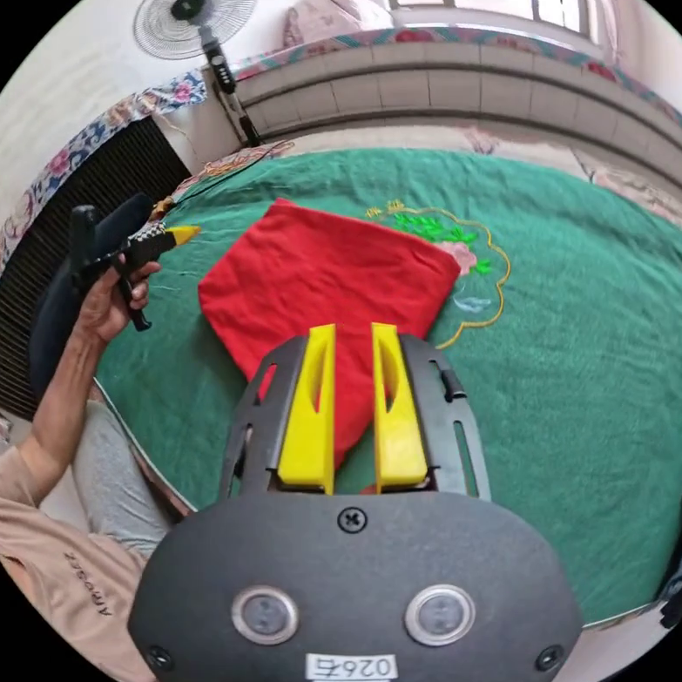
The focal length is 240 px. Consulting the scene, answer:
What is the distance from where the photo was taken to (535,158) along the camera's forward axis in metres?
0.51

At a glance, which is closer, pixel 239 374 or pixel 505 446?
pixel 505 446

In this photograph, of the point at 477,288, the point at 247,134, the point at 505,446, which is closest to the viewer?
the point at 505,446

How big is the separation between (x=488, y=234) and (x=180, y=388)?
747 mm

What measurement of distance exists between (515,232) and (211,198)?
1.14m

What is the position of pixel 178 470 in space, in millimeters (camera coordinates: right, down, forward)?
(-334, 262, 396)

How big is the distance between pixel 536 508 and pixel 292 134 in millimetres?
2398

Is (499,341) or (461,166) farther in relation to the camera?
(461,166)

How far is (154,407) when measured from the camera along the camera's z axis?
0.48 meters

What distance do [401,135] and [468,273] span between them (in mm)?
771

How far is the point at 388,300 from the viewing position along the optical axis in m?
0.38

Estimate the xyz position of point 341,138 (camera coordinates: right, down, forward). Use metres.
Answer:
(-0.012, -0.879, 0.853)

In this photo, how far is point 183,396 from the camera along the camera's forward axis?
0.47 m

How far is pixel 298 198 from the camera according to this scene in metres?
0.68

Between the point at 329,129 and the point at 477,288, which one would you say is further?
the point at 329,129

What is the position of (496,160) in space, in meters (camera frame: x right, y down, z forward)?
(0.447, -0.531, 0.507)

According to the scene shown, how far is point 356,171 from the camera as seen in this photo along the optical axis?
63.7 centimetres

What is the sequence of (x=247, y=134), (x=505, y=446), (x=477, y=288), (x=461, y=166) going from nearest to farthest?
1. (x=505, y=446)
2. (x=477, y=288)
3. (x=461, y=166)
4. (x=247, y=134)

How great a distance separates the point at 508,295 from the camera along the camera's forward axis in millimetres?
363

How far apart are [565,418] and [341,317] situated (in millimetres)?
388

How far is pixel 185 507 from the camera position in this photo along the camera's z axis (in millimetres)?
361

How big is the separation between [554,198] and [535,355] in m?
0.47

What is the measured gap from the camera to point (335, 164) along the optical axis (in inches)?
27.09
